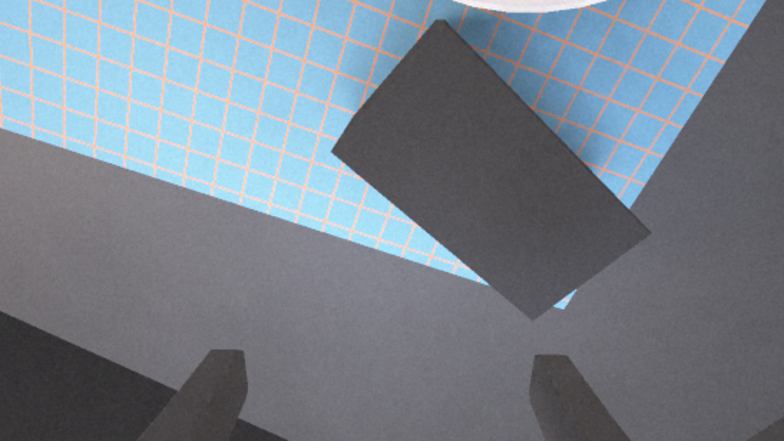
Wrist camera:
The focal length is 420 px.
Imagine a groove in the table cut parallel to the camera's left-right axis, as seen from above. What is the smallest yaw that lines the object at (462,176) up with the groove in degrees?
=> 42 deg
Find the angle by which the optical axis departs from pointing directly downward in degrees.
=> 26 deg
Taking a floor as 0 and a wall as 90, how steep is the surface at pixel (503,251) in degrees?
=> 0 deg
